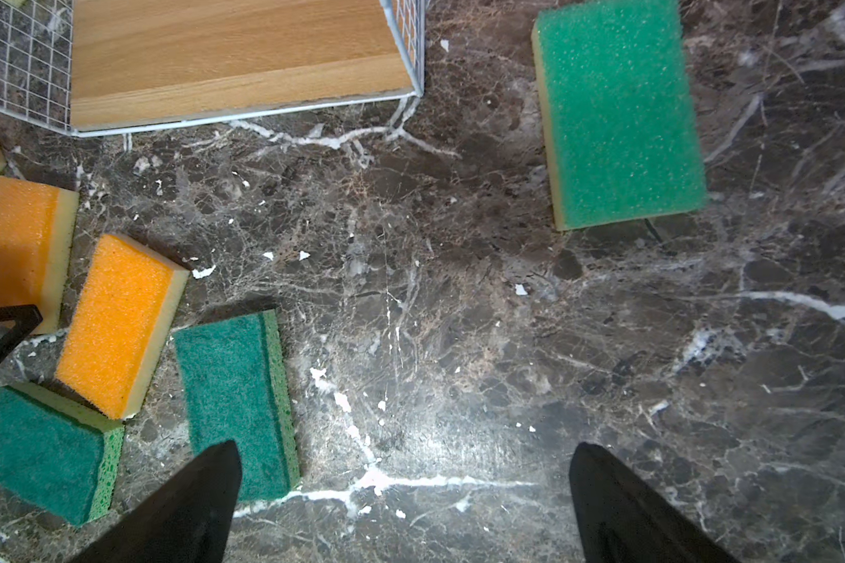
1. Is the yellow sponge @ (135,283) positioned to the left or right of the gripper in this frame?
Left.
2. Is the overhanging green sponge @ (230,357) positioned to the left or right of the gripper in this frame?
Left.
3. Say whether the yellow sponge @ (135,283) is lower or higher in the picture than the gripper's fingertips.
Higher.
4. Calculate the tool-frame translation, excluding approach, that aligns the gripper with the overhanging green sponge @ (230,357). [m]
Left 0.120 meters and down 0.072 meters.
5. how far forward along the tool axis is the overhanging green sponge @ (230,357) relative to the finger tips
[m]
0.123 meters.
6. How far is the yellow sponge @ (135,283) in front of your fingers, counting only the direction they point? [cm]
16.2 centimeters.
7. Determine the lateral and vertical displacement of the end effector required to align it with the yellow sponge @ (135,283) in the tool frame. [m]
Left 0.202 meters and down 0.039 meters.
